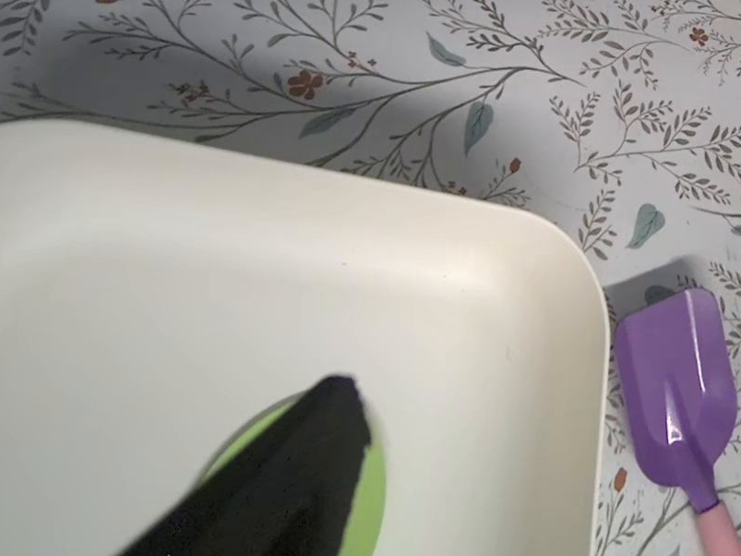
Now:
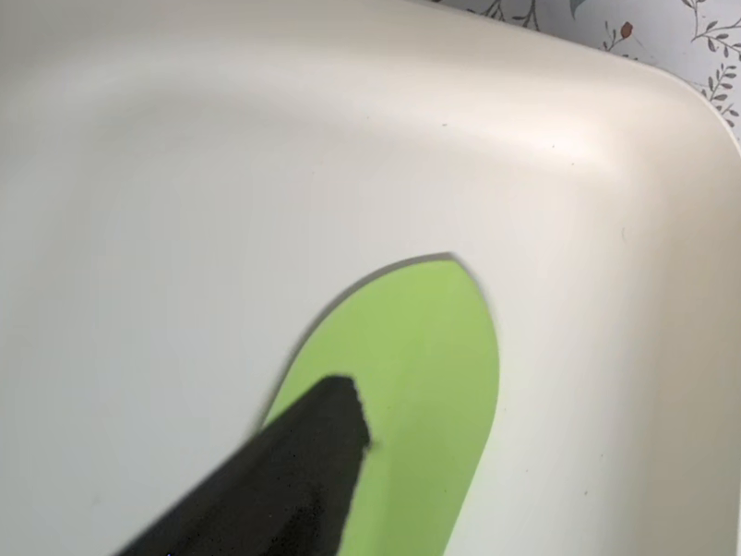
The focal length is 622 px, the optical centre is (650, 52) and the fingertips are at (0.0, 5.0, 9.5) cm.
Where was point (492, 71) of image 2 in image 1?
[383, 223]
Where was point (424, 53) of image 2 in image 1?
[324, 211]
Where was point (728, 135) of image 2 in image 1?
[585, 265]
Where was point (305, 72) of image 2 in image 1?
[218, 226]
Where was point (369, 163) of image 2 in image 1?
[271, 301]
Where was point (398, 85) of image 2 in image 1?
[300, 235]
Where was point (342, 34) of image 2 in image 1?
[252, 199]
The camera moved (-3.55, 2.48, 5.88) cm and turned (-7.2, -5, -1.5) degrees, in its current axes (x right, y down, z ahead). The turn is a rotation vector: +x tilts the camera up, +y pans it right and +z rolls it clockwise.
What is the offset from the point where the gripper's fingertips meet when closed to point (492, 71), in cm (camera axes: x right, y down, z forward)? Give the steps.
Match in image 1: (383, 223)
Lens distortion: small, but non-square pixels can throw off triangulation
Depth ≈ 24.0 cm
Right of the camera = (x − centre x) × depth ÷ focal length = (492 − 650) × 24.0 ÷ 622 = -6.1 cm
Down from the camera = (y − centre y) × depth ÷ focal length = (71 − 52) × 24.0 ÷ 622 = 0.7 cm
Offset = (right, down, depth) − fingertips = (-6.1, 0.7, 24.0) − (0.0, 5.0, 9.5) = (-6.1, -4.3, 14.5) cm
Would closing now pinch that exact spot? no
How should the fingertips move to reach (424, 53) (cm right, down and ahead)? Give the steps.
Match in image 1: (324, 211)
Lens distortion: small, but non-square pixels can throw off triangulation
Depth ≈ 23.3 cm
Right of the camera = (x − centre x) × depth ÷ focal length = (424 − 650) × 23.3 ÷ 622 = -8.5 cm
Down from the camera = (y − centre y) × depth ÷ focal length = (53 − 52) × 23.3 ÷ 622 = 0.0 cm
Offset = (right, down, depth) − fingertips = (-8.5, 0.0, 23.3) − (0.0, 5.0, 9.5) = (-8.5, -5.0, 13.8) cm
Would closing now pinch that exact spot? no
